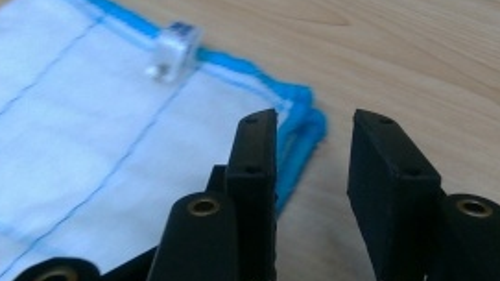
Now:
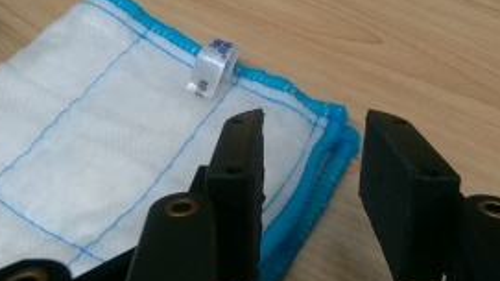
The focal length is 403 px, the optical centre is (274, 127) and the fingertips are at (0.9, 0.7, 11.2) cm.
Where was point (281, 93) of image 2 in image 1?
[245, 76]
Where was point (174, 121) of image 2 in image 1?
[133, 106]
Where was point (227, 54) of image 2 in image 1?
[189, 37]
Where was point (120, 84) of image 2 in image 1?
[76, 69]
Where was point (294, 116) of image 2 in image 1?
[258, 100]
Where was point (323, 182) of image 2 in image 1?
[290, 165]
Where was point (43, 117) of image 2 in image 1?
out of view
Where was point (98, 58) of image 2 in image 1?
[51, 43]
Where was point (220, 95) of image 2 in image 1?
[182, 79]
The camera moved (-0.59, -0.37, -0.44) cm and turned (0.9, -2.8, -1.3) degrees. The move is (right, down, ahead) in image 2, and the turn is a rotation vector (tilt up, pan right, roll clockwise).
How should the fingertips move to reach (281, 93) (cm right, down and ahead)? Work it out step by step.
Match in image 1: (245, 76)
Lens distortion: small
With the camera's turn undone = (245, 76) rotated by (-0.9, 2.8, 1.3) degrees = (266, 82)
Shift in x = 266 - 281 = -15 px
Pixels from centre = 266 - 274 = -8 px
Depth = (focal length * move right - pixels from centre * move ahead) / shift = (403 * (-0.59) - (-8) * (-0.44)) / (-15) = (-237.77 - 3.52) / (-15) = -241.29 / (-15) = 16.1 cm
Right of the camera = (x - centre x) * depth / focal length = (281 - 274) * 16.1 / 403 = 0.3 cm
Down from the camera = (y - centre y) * depth / focal length = (93 - 127) * 16.1 / 403 = -1.4 cm
From the fingertips = (right, down, depth) - fingertips = (0.3, -1.4, 16.1) - (0.9, 0.7, 11.2) = (-0.6, -2.1, 4.9) cm
Between the fingers? no
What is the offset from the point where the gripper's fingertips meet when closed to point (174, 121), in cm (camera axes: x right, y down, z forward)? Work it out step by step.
Match in image 1: (133, 106)
Lens distortion: small
With the camera's turn undone = (133, 106) rotated by (-0.9, 2.8, 1.3) degrees = (155, 110)
Shift in x = 155 - 174 = -19 px
Pixels from centre = 155 - 274 = -119 px
Depth = (focal length * move right - pixels from centre * move ahead) / shift = (403 * (-0.59) - (-119) * (-0.44)) / (-19) = (-237.77 - 52.36) / (-19) = -290.13 / (-19) = 15.3 cm
Right of the camera = (x - centre x) * depth / focal length = (174 - 274) * 15.3 / 403 = -3.8 cm
Down from the camera = (y - centre y) * depth / focal length = (121 - 127) * 15.3 / 403 = -0.2 cm
From the fingertips = (right, down, depth) - fingertips = (-3.8, -0.2, 15.3) - (0.9, 0.7, 11.2) = (-4.7, -0.9, 4.1) cm
Between the fingers? no
